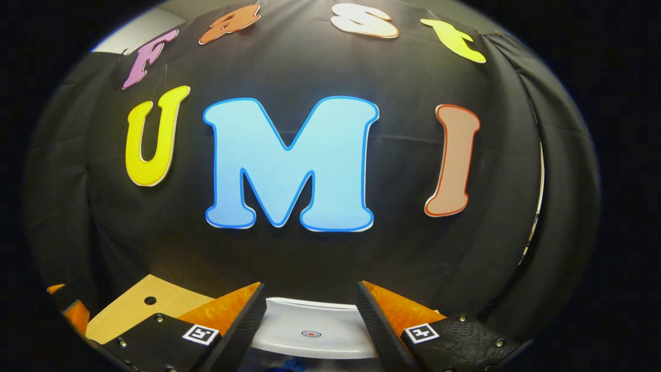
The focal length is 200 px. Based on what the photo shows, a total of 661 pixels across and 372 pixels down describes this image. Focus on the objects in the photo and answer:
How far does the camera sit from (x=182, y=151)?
33.1 centimetres

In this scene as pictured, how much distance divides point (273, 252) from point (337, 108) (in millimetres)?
357

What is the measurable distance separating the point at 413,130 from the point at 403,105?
0.062 metres

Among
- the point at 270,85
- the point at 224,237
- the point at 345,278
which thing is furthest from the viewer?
the point at 345,278

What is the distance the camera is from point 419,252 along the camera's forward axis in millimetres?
418

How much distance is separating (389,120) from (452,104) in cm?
19.4

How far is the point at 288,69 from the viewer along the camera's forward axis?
0.328 meters

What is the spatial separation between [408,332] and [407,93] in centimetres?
43.4

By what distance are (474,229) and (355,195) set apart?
377mm

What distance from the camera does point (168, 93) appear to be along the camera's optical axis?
0.312 m

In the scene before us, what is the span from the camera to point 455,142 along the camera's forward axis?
362mm

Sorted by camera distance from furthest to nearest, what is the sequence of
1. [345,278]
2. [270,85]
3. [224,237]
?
[345,278] > [224,237] > [270,85]

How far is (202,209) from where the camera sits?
13.96 inches

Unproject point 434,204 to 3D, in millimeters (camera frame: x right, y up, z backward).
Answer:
(234, -41, -389)

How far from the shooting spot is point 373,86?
0.341 metres

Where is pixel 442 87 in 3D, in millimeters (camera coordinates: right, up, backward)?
(272, 274, -349)

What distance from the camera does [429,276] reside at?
44.1 centimetres

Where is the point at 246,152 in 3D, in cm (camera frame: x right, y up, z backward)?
(-15.3, 7.4, -33.0)

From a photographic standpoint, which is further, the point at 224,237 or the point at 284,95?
the point at 224,237

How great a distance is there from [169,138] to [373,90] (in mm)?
463

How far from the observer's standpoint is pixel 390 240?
398 millimetres

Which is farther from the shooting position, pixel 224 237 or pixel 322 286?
pixel 322 286
